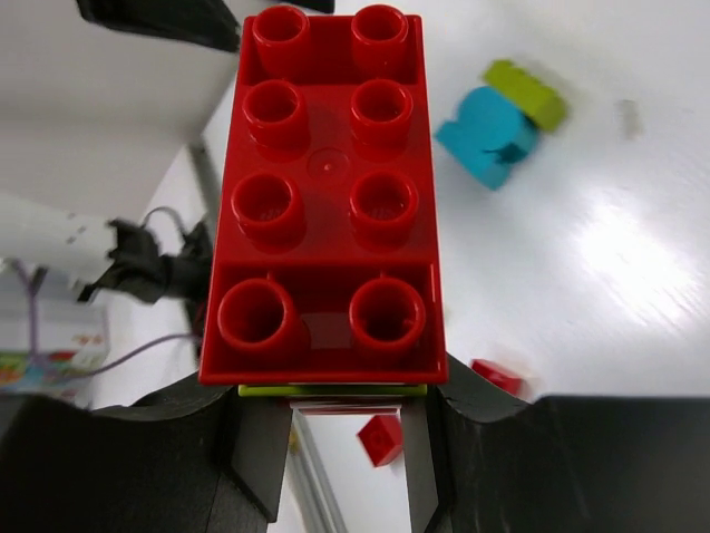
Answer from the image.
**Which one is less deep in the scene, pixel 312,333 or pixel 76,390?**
Pixel 312,333

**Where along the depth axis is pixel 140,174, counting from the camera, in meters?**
0.800 metres

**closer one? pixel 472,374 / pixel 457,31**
Pixel 472,374

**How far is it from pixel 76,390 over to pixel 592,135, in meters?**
1.002 metres

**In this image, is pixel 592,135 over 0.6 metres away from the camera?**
Nope

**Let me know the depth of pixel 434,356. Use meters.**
0.065 metres

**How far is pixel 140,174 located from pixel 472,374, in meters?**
0.844 metres

